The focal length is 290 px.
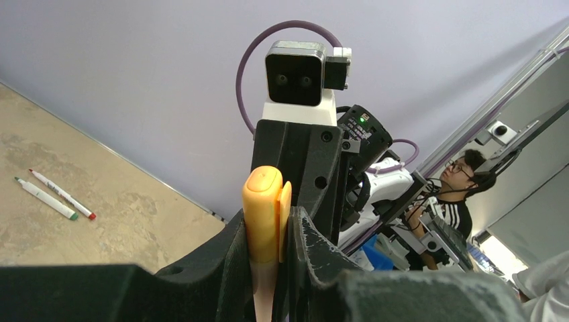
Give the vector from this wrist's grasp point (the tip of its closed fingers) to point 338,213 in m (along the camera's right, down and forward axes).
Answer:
(0.043, 0.012, 0.059)

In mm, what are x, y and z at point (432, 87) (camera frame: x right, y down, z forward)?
(347, -184, 693)

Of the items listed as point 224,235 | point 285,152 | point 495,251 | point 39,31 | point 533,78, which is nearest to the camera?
point 224,235

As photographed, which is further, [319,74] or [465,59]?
[465,59]

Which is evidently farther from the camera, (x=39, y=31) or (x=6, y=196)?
(x=39, y=31)

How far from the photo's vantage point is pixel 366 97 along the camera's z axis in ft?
2.291

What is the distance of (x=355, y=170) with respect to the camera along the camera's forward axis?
28.0 centimetres

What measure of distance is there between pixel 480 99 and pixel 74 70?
3.205ft

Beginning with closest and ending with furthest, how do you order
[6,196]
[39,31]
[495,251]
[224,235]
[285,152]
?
[224,235] → [285,152] → [6,196] → [39,31] → [495,251]

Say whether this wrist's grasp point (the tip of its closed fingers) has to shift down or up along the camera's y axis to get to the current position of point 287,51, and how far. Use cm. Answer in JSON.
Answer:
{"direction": "up", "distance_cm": 10.3}

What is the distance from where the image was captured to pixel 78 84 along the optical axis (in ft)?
2.198

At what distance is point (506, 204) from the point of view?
277.5 centimetres

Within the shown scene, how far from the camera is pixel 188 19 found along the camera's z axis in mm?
624

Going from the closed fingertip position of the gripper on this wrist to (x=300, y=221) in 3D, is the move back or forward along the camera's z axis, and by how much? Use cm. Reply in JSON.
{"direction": "back", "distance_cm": 3.1}

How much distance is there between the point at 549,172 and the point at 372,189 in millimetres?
3223

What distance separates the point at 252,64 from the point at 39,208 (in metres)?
0.483

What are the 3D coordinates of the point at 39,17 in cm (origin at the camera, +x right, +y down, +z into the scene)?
(-53.9, -31.6, 61.6)

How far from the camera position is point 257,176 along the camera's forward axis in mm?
120

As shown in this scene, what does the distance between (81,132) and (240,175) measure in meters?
0.382

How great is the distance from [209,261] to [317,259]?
3.0 centimetres

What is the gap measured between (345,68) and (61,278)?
0.199 metres

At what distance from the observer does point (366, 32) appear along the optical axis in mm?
640

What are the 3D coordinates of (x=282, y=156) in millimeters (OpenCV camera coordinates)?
(-5, -5, 193)

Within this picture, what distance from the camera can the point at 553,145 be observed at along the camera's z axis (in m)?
2.555

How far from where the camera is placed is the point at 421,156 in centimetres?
76.6

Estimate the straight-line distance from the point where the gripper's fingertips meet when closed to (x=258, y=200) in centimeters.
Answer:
3.9

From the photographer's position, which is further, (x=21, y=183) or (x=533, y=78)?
(x=533, y=78)
